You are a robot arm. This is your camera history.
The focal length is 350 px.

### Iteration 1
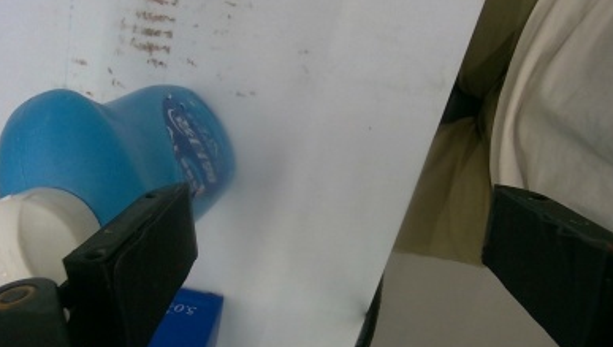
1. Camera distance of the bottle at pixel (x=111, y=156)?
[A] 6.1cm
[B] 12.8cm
B

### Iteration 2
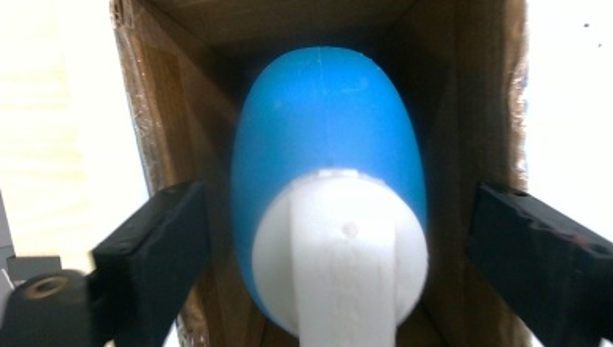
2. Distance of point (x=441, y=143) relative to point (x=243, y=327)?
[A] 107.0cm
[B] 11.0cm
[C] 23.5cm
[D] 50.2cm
B
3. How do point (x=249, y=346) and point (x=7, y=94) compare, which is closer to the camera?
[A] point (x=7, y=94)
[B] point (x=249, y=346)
B

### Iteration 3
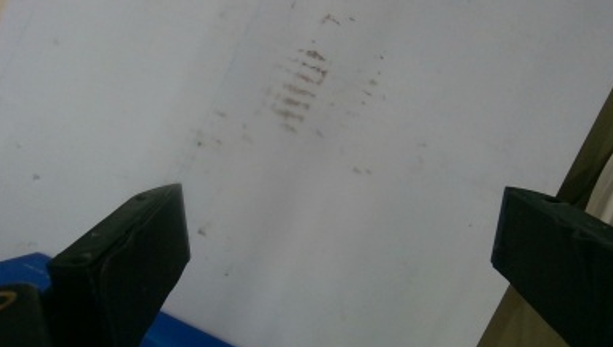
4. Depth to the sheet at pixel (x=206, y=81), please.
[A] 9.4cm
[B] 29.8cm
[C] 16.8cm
B
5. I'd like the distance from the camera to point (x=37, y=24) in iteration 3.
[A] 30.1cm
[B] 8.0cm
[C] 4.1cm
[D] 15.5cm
A
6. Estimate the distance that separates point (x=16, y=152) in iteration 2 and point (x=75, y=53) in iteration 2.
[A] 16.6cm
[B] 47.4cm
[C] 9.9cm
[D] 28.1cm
C
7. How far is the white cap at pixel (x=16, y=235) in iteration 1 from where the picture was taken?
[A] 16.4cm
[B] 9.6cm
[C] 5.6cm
B
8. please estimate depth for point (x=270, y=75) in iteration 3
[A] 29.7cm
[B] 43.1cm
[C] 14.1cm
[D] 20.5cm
A
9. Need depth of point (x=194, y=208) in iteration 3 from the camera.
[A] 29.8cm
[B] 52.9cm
A
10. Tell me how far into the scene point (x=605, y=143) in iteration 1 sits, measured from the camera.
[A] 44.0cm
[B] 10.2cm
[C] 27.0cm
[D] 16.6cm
C
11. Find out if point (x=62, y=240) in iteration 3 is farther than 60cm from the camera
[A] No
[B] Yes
A
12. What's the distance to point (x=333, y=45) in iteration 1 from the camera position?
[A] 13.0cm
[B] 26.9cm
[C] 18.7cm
B
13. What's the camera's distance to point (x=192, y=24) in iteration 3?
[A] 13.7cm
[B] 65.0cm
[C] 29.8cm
C
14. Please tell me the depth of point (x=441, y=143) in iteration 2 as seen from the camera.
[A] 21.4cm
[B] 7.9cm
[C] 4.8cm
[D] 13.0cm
D
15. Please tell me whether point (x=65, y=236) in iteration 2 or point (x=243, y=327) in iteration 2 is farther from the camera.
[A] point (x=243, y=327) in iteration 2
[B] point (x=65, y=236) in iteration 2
B
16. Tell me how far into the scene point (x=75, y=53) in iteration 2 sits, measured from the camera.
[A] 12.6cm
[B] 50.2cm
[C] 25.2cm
C
